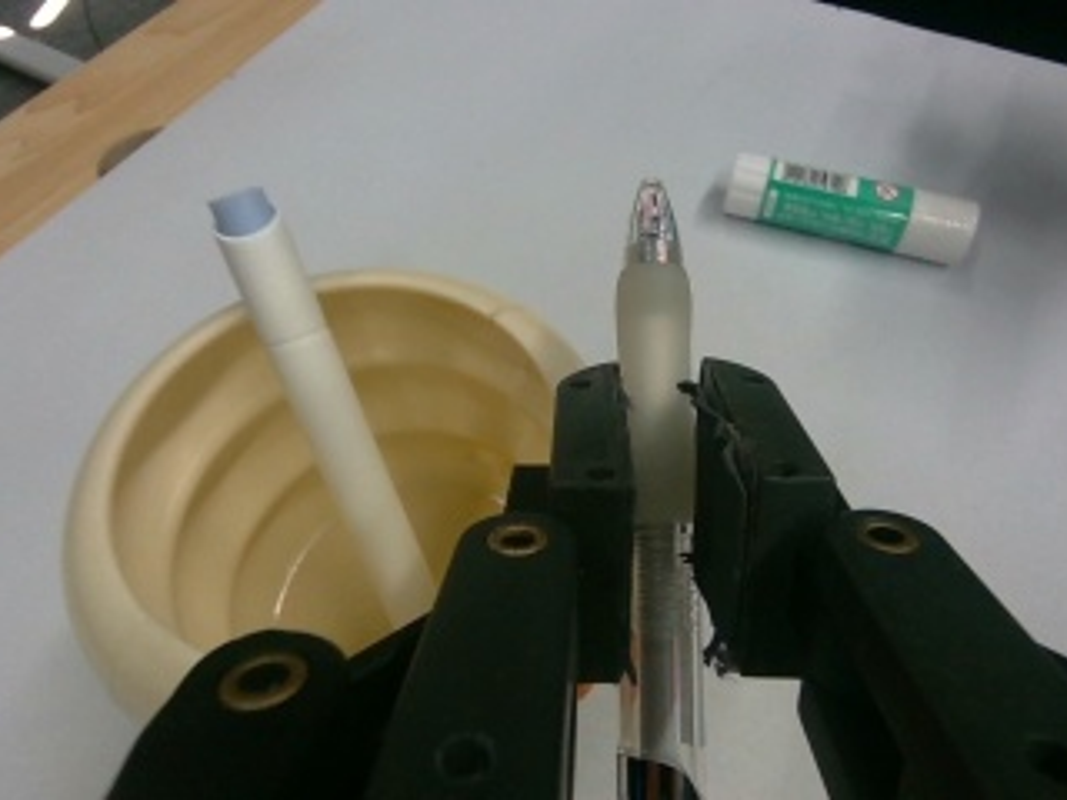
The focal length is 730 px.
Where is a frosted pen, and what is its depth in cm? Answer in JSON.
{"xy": [655, 358], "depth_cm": 9.7}
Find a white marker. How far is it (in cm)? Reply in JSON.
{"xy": [321, 415], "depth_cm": 14.3}
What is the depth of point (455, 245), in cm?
29.0
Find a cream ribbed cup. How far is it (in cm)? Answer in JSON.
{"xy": [198, 485], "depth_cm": 15.9}
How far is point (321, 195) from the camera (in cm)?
30.3
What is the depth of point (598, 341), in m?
0.268
